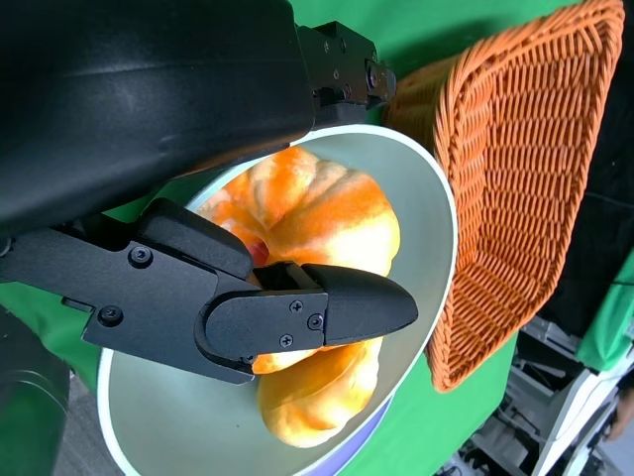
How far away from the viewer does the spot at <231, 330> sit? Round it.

4 inches, roughly.

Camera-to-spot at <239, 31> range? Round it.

Close to 3 inches.

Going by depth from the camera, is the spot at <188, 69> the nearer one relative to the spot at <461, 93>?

yes

